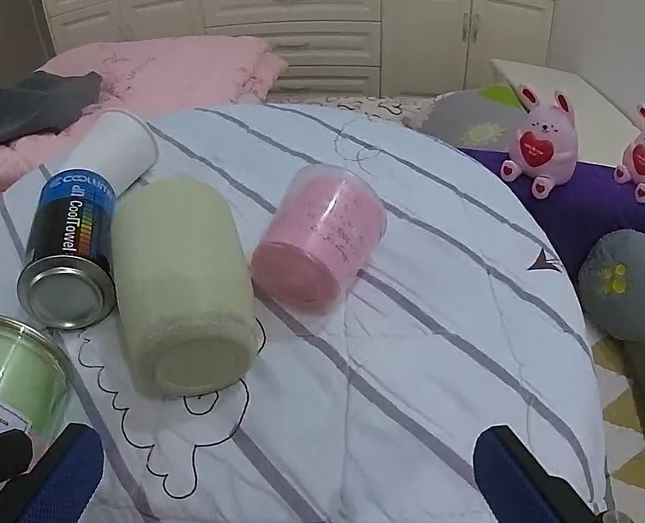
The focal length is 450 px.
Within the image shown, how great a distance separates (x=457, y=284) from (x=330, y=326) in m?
0.088

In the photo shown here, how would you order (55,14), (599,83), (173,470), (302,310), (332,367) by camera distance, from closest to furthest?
1. (173,470)
2. (332,367)
3. (302,310)
4. (599,83)
5. (55,14)

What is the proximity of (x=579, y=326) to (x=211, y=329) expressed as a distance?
8.91 inches

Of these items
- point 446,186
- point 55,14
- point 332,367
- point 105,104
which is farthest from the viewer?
point 55,14

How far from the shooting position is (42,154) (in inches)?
31.55

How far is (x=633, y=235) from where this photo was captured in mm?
589

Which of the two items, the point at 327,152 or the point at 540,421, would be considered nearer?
the point at 540,421

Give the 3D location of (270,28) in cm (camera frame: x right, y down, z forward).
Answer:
(-20.6, -103.5, 176.7)

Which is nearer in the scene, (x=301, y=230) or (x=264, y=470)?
(x=264, y=470)

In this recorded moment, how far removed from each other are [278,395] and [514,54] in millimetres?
2059

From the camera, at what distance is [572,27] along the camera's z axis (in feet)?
4.776

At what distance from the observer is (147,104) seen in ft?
3.191

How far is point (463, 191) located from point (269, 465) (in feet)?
0.870

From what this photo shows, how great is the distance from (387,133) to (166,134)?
0.761 ft

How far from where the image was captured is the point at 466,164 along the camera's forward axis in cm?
38.6

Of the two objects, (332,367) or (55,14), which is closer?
(332,367)

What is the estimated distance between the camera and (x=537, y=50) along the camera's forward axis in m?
1.717

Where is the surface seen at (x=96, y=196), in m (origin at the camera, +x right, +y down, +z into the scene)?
(-0.156, -0.049, 0.281)

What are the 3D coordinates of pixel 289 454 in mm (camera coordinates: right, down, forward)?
(-14, 89, 193)

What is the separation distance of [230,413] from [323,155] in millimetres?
260

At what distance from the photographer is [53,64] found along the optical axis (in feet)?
4.183

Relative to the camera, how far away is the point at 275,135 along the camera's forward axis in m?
0.431

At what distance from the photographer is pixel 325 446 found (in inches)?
7.71
